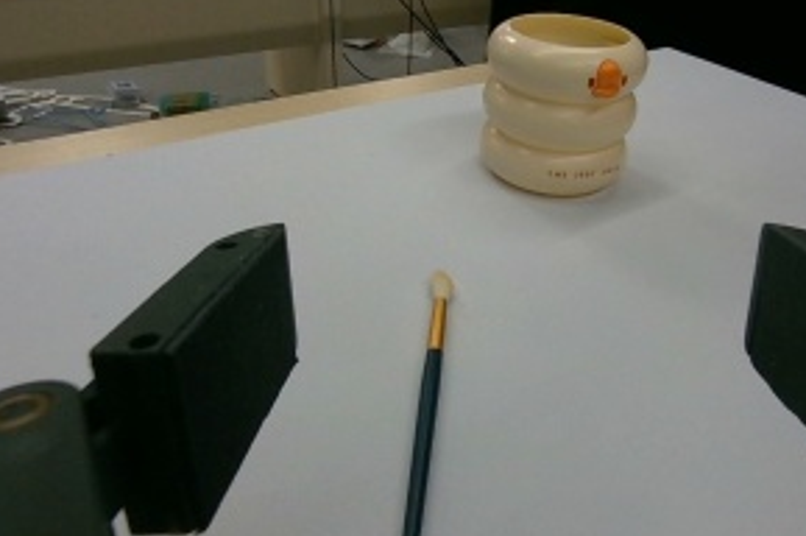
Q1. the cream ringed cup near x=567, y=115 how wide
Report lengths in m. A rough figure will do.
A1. 0.10

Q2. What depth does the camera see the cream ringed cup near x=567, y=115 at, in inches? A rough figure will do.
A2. 15

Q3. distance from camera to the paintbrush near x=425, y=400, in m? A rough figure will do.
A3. 0.25

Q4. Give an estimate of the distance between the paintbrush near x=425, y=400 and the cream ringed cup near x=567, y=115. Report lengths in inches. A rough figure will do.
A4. 8

